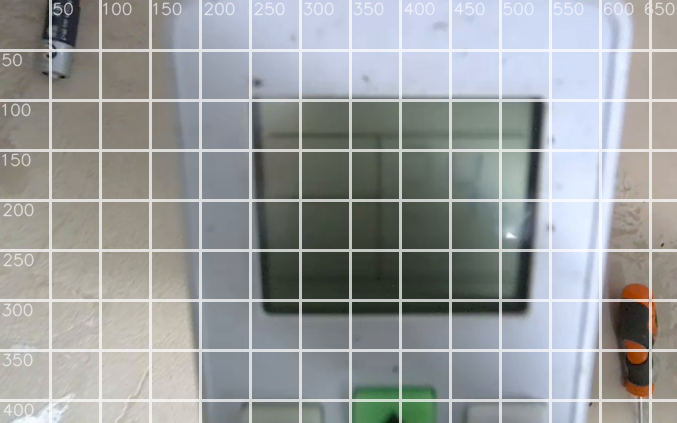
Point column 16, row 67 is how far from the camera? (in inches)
~7.3 in

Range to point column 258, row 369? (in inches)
~2.8 in

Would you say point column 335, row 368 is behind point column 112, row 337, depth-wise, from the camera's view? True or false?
false

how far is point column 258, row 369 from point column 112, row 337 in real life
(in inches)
~6.1 in

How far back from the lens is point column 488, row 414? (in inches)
~2.8 in

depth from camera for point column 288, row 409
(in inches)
~2.8 in

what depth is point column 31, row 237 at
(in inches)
~7.5 in

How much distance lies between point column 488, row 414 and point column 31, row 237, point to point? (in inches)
~6.7 in

